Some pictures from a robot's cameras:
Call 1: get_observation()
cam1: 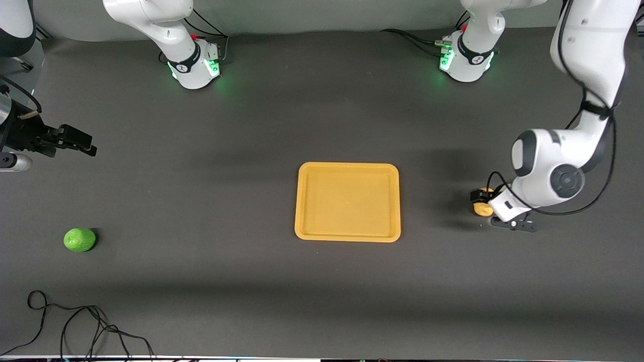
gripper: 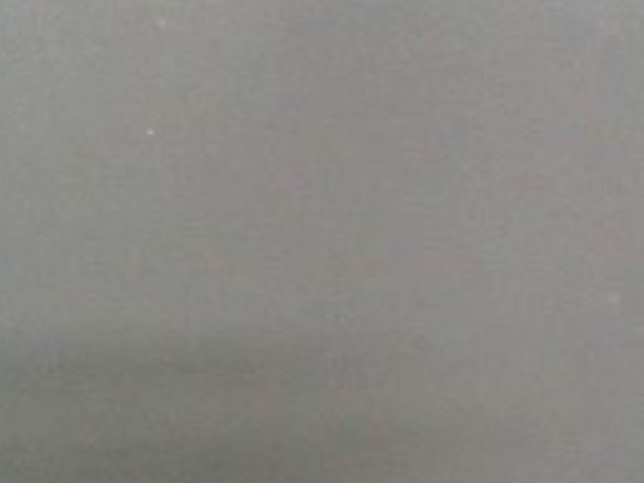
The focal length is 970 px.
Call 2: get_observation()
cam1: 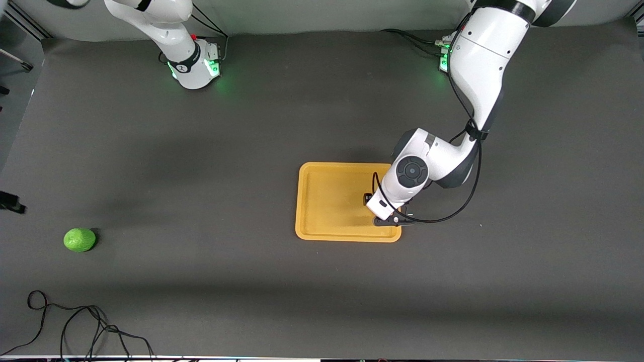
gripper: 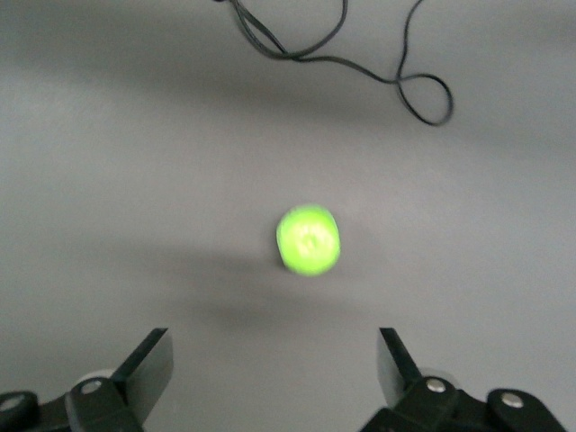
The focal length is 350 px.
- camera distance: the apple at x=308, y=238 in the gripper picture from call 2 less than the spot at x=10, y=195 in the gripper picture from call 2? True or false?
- true
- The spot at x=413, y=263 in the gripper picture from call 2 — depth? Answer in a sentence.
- It's 40.7 cm away.
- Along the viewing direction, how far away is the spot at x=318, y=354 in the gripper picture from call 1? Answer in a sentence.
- I'd say 58.8 cm.
